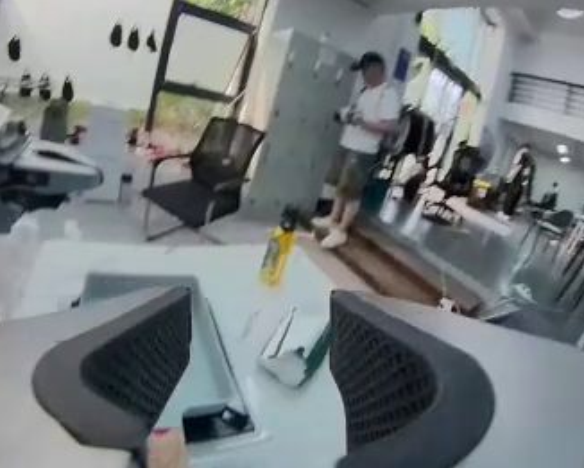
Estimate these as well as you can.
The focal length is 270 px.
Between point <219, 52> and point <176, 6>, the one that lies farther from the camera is point <219, 52>.
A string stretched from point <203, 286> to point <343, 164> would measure 1.98 m.
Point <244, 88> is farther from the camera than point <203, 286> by 2.06 m.
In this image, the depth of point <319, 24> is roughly 2.40 m.
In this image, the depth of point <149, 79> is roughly 2.15 m.
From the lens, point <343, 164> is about 2.31 m away.
